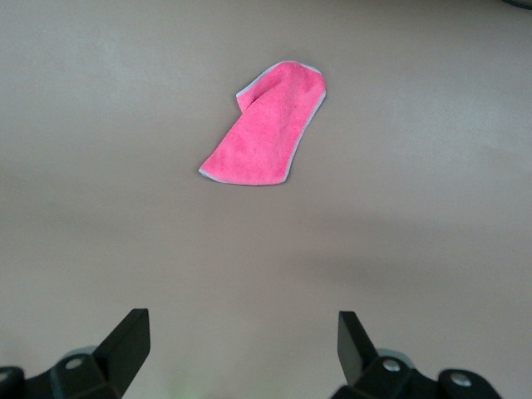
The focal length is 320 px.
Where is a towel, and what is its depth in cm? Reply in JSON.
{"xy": [266, 129], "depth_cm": 53.4}
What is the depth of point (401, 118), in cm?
55.6
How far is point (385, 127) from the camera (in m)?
0.56
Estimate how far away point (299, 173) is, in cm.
57.2
